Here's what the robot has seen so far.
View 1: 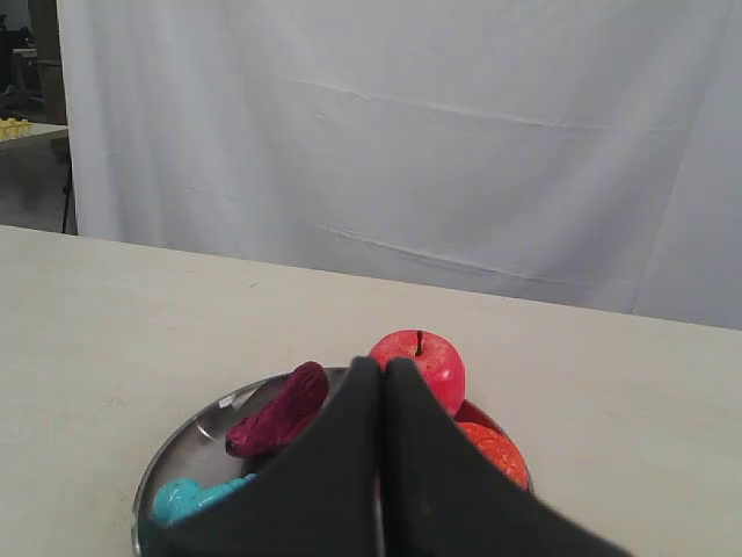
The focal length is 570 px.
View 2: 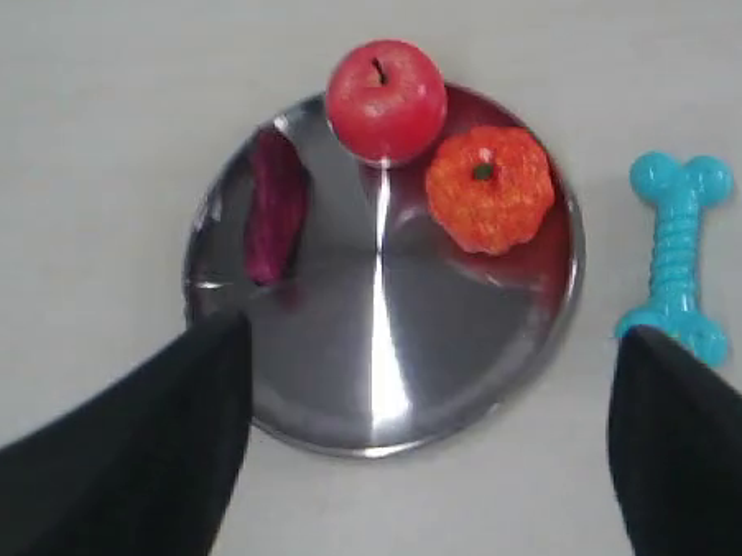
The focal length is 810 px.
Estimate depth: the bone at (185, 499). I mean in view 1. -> Around 35.6 cm
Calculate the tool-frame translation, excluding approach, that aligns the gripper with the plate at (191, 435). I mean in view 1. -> Left by 13.3 cm, then down by 20.7 cm
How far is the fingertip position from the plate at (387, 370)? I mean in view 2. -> Around 38.9 cm
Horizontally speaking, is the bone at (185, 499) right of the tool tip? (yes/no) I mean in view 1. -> No
